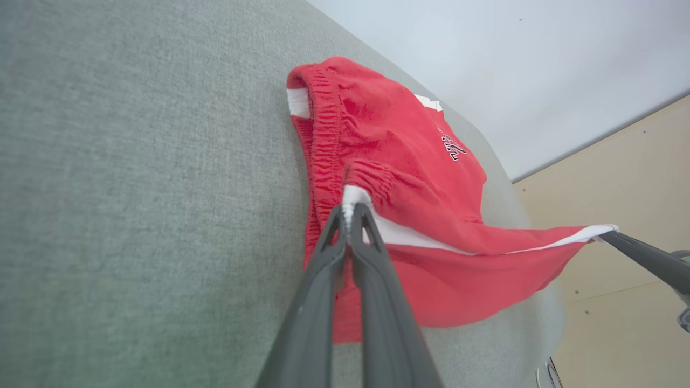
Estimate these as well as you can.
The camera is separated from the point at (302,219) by 15.3 centimetres.
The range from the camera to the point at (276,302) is 12.5 centimetres.
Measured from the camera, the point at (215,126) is 13.7 centimetres away.
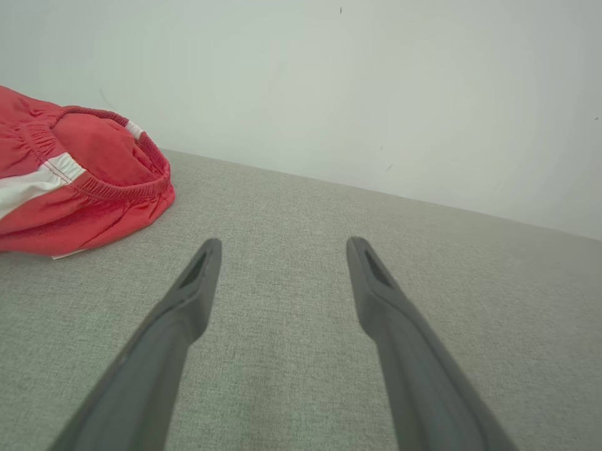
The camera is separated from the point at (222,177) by 40.3 centimetres.
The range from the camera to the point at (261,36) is 53.4 centimetres.
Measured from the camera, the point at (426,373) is 6.4 centimetres away.
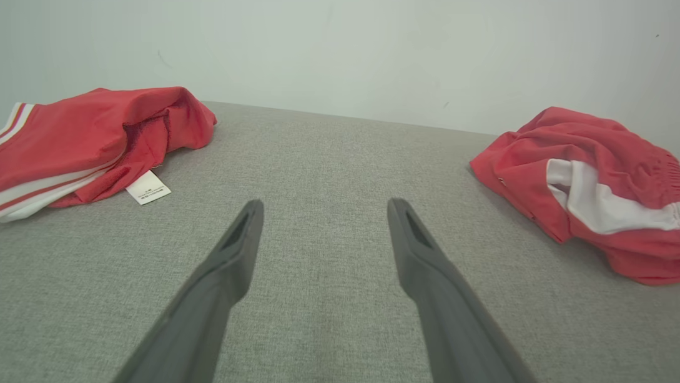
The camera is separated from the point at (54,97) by 60.1 centimetres.
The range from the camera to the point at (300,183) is 28.9 centimetres.
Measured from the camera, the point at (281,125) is 40.2 centimetres away.
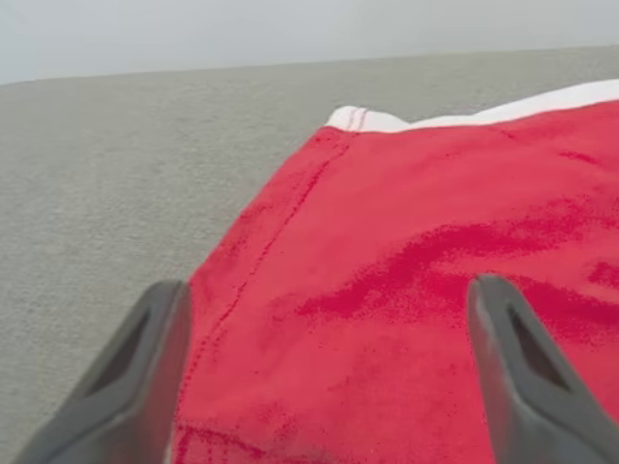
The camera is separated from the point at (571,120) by 22.7 centimetres.
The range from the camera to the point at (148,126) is 42.8 centimetres.
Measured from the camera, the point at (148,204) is 34.5 centimetres away.
